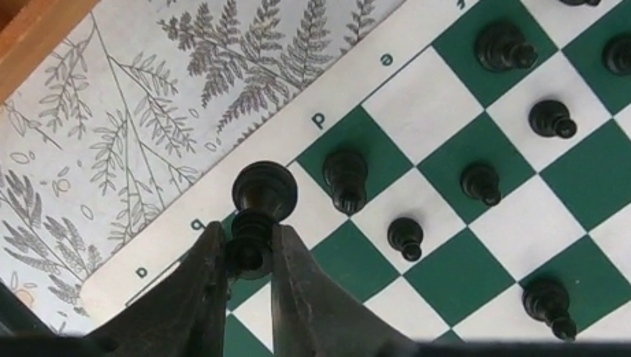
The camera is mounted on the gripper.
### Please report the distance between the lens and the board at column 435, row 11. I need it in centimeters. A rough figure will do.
24cm

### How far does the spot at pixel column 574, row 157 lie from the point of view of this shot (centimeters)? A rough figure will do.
26cm

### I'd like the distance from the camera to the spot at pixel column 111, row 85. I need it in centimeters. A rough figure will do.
25cm

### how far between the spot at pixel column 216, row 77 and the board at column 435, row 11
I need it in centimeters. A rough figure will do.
9cm

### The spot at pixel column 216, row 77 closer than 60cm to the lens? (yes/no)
yes

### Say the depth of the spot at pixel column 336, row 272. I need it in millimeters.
279mm

